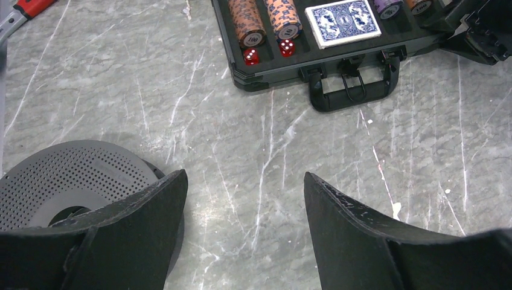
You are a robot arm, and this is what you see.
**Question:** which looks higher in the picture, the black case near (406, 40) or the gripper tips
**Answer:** The black case near (406, 40).

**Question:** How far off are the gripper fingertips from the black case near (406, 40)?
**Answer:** ~34.7 cm.

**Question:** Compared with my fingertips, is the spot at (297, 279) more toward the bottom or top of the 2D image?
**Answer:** Bottom.

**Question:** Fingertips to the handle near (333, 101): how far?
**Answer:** ~26.1 cm.

